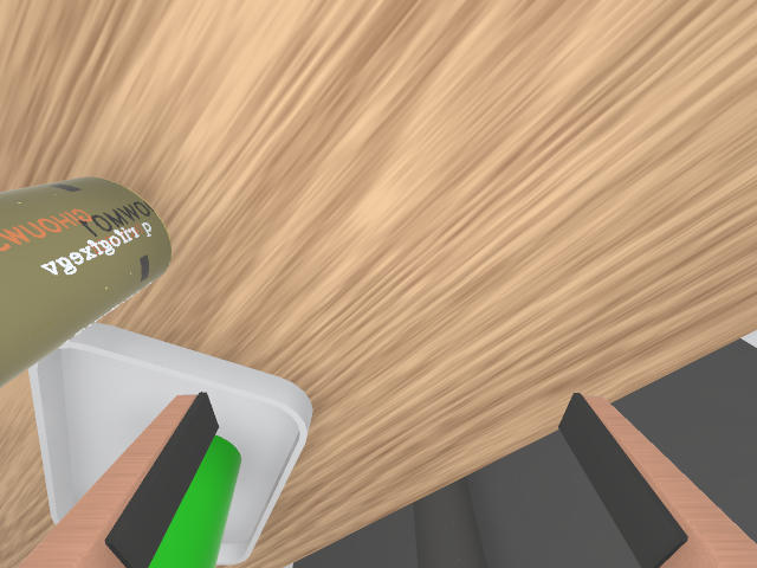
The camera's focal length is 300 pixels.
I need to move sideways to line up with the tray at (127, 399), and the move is 6.6 inches left.
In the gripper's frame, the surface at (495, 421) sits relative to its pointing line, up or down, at 4.2 inches down.
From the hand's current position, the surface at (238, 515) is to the left.
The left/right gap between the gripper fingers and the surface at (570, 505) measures 9.1 inches right.
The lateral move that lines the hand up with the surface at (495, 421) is 3.0 inches right.
